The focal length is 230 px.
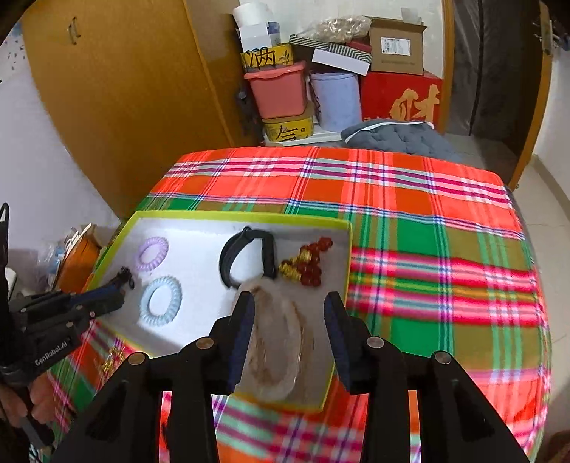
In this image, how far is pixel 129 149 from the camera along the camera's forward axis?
2.288 ft

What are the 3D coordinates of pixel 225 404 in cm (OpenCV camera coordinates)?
(-4.7, 13.5, 14.1)

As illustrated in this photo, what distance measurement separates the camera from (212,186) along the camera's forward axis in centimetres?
32.5

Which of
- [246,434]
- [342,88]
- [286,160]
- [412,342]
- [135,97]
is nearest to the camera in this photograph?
[246,434]

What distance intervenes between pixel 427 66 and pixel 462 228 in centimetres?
103.2

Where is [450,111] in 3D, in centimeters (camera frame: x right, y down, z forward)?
(111.6, -83.2, 112.1)

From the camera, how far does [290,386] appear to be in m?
0.118

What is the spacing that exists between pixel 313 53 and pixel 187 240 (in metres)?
0.832

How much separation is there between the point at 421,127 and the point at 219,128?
73.6 cm

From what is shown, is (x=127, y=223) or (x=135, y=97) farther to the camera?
(x=135, y=97)

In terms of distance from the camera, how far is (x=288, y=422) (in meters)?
0.126

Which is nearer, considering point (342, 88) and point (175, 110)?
point (175, 110)

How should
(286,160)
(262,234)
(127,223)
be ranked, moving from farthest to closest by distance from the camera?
(286,160) > (127,223) > (262,234)

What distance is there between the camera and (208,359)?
68 mm

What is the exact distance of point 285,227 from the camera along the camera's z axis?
221 millimetres

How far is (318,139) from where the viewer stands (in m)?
0.895

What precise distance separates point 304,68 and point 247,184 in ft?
2.340

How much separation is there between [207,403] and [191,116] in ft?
2.440

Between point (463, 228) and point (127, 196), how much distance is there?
1185 millimetres

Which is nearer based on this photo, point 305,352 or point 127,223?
point 305,352

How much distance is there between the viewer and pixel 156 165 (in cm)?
76.1

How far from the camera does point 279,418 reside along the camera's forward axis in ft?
0.422

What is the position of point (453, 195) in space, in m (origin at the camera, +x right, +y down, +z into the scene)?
(0.209, -0.047, 0.233)
